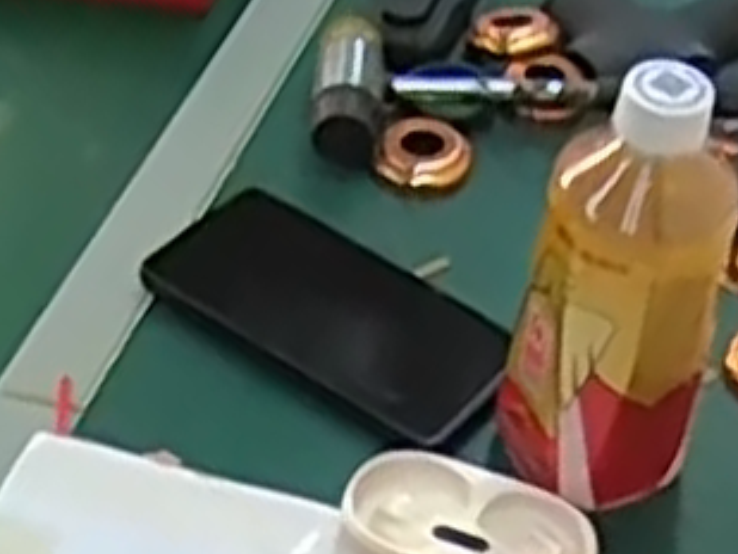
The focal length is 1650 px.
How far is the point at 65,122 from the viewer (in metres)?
0.830

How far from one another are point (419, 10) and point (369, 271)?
193mm

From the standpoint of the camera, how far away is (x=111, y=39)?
90.8 centimetres

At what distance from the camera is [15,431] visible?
2.216ft

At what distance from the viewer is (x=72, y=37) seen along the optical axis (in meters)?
0.907

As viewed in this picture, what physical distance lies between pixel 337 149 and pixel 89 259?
0.447ft

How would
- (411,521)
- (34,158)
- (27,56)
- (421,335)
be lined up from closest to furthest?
(411,521) → (421,335) → (34,158) → (27,56)

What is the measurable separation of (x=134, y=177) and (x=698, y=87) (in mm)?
307

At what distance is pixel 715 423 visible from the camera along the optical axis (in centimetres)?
67.8

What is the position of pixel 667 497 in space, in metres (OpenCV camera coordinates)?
(0.118, 0.088, 0.655)

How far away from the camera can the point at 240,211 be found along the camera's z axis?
2.500 ft

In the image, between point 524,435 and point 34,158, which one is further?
point 34,158

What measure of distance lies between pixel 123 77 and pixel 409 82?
0.535 feet

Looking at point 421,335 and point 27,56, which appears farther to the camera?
point 27,56

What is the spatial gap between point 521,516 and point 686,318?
0.343 ft

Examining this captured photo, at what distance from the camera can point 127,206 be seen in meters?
0.755

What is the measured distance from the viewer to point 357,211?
2.576ft

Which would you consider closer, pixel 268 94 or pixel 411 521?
pixel 411 521

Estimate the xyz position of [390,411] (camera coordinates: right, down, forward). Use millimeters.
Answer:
(9, 55, 673)

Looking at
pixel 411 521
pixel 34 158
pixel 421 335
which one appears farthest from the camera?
pixel 34 158

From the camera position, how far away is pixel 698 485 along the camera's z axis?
66.2 centimetres

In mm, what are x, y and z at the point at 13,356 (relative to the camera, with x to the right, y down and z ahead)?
(-156, 35, 719)

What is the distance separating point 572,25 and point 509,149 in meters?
0.112
